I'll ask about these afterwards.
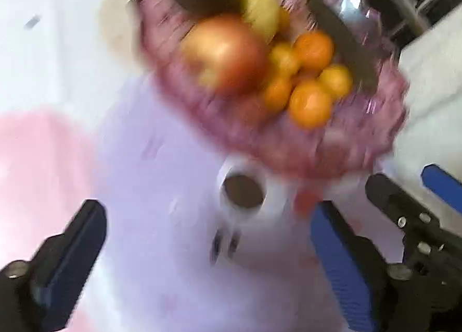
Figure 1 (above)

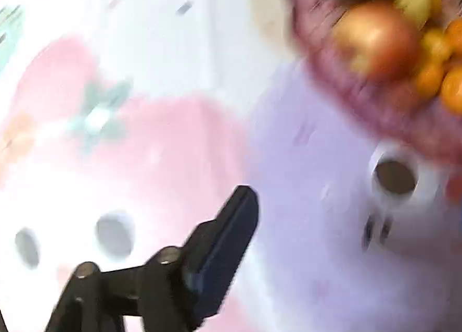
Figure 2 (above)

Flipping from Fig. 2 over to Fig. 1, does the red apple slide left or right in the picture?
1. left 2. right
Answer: 1.
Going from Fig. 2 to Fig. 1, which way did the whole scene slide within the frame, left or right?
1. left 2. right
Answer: 1.
